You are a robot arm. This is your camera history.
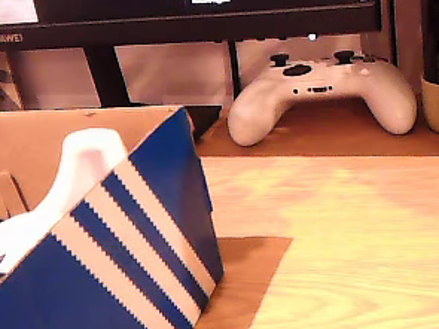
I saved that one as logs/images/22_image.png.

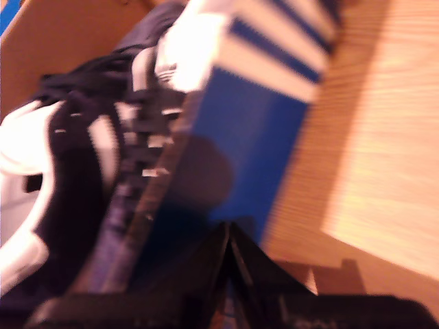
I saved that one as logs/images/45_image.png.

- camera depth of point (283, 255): 19.7 cm.
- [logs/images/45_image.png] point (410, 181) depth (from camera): 18.4 cm.
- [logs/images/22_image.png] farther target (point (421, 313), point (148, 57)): Point (148, 57).
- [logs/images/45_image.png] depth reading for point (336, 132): 21.8 cm.
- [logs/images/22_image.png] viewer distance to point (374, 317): 35.2 cm.
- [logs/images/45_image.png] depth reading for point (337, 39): 24.9 cm.
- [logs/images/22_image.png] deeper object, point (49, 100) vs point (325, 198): Point (49, 100).
